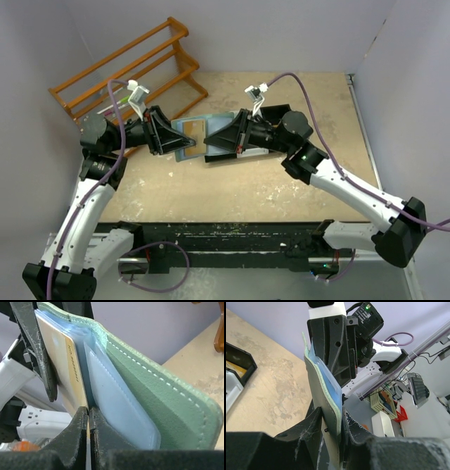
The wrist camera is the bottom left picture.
how far away is pixel x=105, y=370 from the camera in this shot
I need it in centimeters.
11.5
Less than 20 centimetres between the lens and pixel x=90, y=426? Yes or no?
yes
Guess how far pixel x=90, y=333 is from the lens. I need it in centimeters.
12.4
Pixel x=22, y=323 or pixel x=105, y=344, which one's closer?
pixel x=105, y=344
